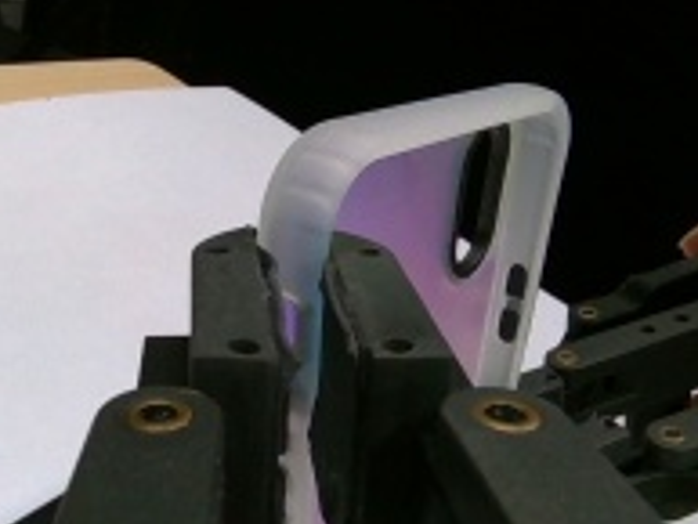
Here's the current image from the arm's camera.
> Where along the depth axis is point [475, 236], counting from the camera?
~20.0 centimeters.
> Identify the one closer to the camera: point [367, 352] or the phone case seen at [410, 175].
Point [367, 352].
> Depth-wise, which is further back, point [150, 500] or point [493, 236]?
Point [493, 236].
> Report the depth value at point [522, 247].
~20.4 centimeters.
> What's the 3D distance point [475, 236] to the phone case seen at [410, 175]?
~3.5 centimeters.
> Point [367, 352] to point [229, 500], how far?
~2.3 centimeters.
> How long would a straight line from point [150, 500] to point [522, 247] be?
~15.6 centimeters.
> how far away is point [19, 139] from the camera in this shot
~45.7 centimeters.
